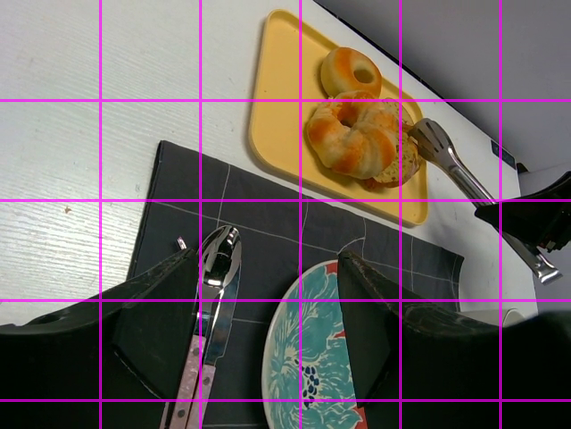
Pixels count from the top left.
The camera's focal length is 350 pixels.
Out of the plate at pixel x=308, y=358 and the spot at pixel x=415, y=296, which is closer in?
The nearer one is the spot at pixel x=415, y=296.
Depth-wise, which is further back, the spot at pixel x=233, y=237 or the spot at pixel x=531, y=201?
The spot at pixel x=531, y=201 is farther.
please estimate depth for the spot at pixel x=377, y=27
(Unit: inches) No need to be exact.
I'd estimate 22 inches.
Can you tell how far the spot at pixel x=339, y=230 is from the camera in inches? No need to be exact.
The spot at pixel x=339, y=230 sits about 16 inches away.
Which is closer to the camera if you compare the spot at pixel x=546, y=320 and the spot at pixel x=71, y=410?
The spot at pixel x=546, y=320.
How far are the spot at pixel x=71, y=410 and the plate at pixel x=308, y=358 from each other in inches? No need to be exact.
I'd say 12 inches.
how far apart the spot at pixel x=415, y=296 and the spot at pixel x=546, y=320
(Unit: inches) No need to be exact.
The distance is about 2 inches.
